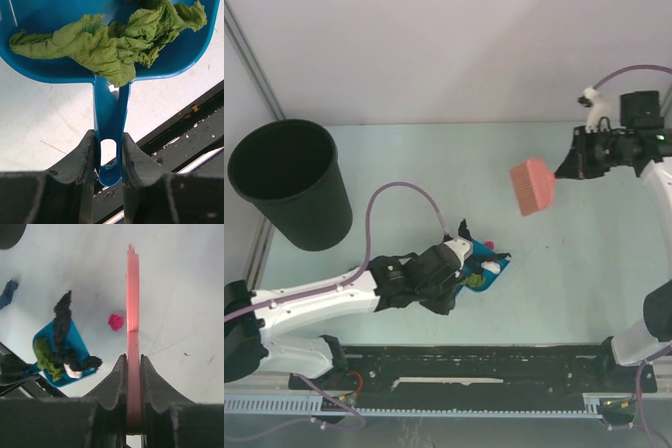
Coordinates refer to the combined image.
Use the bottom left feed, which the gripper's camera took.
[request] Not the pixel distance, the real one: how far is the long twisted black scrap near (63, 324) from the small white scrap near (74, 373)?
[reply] 8.9 centimetres
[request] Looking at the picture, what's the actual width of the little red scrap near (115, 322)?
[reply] 3.5 centimetres
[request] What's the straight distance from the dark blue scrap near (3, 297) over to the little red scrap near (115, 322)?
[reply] 35.2 centimetres
